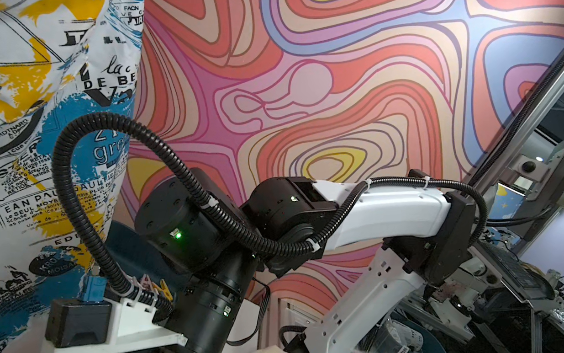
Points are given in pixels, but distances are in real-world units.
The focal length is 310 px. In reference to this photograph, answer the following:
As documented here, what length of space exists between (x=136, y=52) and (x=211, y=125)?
1.154 feet

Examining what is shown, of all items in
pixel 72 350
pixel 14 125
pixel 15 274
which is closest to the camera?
pixel 72 350

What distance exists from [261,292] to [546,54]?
0.799m

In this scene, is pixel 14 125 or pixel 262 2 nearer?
pixel 14 125

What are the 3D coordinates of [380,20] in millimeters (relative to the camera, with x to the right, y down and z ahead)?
(192, -285, 637)

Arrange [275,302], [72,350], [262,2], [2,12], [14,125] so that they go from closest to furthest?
[72,350]
[2,12]
[14,125]
[262,2]
[275,302]

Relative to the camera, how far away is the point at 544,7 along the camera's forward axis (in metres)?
0.643

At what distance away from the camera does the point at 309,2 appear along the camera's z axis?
2.058 ft

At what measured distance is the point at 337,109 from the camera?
0.678 m

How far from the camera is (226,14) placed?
632mm

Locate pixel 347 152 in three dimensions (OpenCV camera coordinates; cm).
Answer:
(14.6, -4.9, 70.2)

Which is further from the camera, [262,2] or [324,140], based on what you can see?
[324,140]

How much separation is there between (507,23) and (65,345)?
838 mm

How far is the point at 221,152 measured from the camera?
2.279 ft

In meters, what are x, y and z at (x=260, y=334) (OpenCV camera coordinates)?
(-0.049, 0.326, 0.649)

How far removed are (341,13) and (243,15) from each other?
194 millimetres

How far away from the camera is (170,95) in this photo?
667 millimetres

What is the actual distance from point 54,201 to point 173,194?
6.62 inches

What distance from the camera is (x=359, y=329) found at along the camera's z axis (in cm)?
45.2

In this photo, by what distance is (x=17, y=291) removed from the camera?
0.326 meters

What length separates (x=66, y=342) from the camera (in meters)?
0.181

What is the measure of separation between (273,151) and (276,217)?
1.368ft
